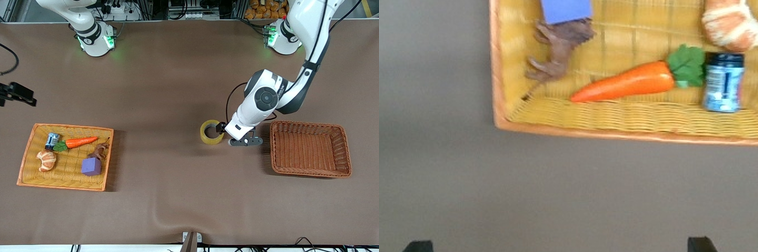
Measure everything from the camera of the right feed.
Relative to the gripper, is the orange tray at (651, 134) on the left? True or false?
False
Tell me how to nudge the arm so it's aiming right at the small dark can at (723, 82).
Right 186 mm; up 21 mm
the depth at the small dark can at (723, 82)?
Around 562 mm
Forward distance along the approach axis, fingertips to the orange tray at (651, 134)?
Around 394 mm
